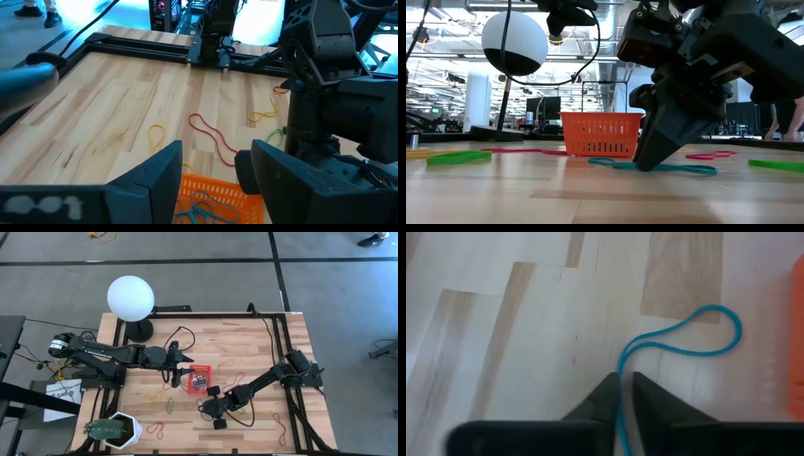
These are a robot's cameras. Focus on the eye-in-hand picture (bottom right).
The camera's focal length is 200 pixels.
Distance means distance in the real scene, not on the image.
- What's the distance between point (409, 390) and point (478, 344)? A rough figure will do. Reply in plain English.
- The distance of point (409, 390) from point (478, 344) is about 48 mm.
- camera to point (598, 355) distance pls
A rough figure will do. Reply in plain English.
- The camera sees point (598, 355) at a depth of 115 mm.
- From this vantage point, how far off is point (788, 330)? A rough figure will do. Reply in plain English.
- The distance between the lens and point (788, 330) is 109 mm.
